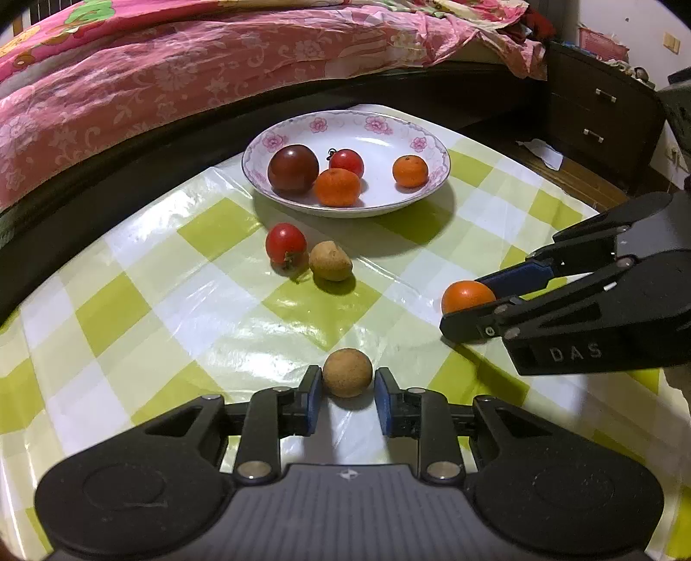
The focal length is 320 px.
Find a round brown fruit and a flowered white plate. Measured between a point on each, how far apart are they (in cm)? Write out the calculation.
Round brown fruit: at (347, 372), depth ≈ 15.1 cm
Flowered white plate: at (385, 130), depth ≈ 31.2 cm
Difference across the image ≈ 22.1 cm
Depth difference = 31.2 − 15.1 = 16.1 cm
Straight-line distance = √(difference across the image² + depth difference²) = √(22.1² + 16.1²) = 27.3 cm
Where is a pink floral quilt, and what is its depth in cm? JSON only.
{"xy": [173, 74], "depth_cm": 21.4}
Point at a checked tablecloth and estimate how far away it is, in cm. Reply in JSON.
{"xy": [207, 302], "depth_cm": 20.0}
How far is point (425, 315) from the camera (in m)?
0.200
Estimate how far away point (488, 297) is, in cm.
17.8
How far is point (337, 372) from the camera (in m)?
0.152
